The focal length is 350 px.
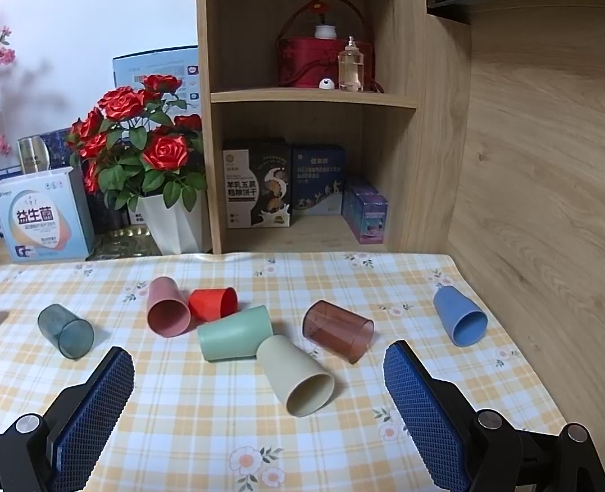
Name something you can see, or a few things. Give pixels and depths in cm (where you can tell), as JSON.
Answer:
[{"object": "checked tablecloth", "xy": [176, 426], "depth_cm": 37.5}, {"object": "clear teal cup", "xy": [66, 330]}]

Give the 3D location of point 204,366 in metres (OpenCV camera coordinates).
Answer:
(-0.141, 0.178, 0.474)

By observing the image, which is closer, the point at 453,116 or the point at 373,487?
the point at 373,487

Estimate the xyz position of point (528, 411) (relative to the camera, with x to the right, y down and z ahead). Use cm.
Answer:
(35.3, 23.9, 40.1)

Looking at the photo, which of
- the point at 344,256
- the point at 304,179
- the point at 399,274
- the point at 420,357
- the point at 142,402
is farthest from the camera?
the point at 304,179

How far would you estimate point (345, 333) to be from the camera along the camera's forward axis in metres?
0.48

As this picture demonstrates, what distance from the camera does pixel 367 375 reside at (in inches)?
18.77

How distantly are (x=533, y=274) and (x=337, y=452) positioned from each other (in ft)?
1.42

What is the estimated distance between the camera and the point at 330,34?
0.75 m

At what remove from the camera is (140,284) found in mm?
649

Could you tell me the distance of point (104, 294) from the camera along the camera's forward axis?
60.4 cm

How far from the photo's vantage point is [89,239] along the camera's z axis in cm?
78.5

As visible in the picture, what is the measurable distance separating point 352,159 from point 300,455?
86.7cm

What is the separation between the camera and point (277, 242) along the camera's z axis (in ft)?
2.88

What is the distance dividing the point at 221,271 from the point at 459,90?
64.1cm

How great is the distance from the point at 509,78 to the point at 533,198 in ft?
0.73

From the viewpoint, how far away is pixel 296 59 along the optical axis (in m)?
0.77

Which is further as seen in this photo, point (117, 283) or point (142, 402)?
point (117, 283)
